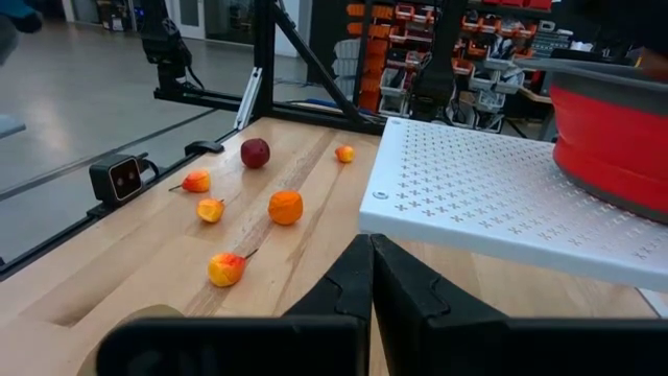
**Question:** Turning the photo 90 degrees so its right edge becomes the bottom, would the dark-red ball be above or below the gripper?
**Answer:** above

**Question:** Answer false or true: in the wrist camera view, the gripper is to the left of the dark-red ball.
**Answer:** false

